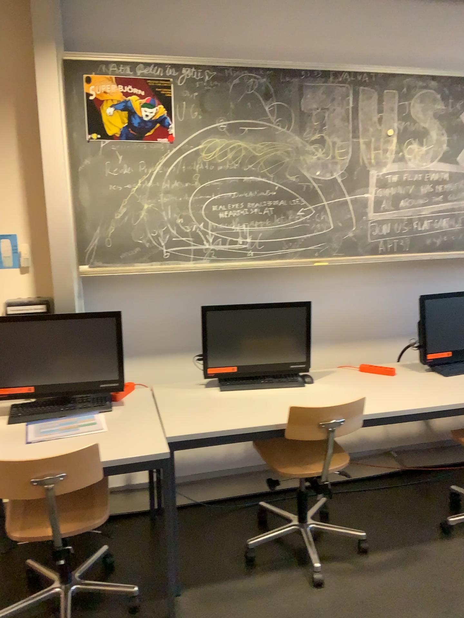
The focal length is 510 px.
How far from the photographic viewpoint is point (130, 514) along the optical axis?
281cm

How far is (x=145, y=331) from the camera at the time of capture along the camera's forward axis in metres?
2.93

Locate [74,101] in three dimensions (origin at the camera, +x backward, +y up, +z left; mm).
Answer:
(-2449, 958, 743)

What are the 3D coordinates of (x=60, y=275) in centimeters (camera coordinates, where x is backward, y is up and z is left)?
(-253, 13, 84)

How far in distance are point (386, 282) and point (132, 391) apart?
171 cm

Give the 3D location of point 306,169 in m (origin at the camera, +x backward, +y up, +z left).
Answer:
(-2.76, 0.72, -0.41)

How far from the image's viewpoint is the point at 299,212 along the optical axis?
9.13ft

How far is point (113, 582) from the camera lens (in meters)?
2.23

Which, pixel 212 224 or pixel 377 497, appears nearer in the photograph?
pixel 212 224

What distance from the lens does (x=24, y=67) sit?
2.60 m

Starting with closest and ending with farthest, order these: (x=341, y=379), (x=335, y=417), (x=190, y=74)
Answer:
(x=335, y=417), (x=190, y=74), (x=341, y=379)

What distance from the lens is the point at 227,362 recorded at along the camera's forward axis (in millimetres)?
2684

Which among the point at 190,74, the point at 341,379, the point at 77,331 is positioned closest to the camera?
the point at 77,331

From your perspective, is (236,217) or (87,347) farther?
(236,217)

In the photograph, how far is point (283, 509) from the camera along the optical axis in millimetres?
2691

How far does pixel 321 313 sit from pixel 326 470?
1.07 m

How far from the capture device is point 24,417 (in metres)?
2.29

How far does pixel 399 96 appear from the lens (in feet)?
9.23

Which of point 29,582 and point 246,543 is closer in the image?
point 29,582

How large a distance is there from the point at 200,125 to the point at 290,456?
1678 millimetres

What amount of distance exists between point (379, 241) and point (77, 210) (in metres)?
1.65

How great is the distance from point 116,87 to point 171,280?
1034mm

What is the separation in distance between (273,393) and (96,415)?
2.72 ft
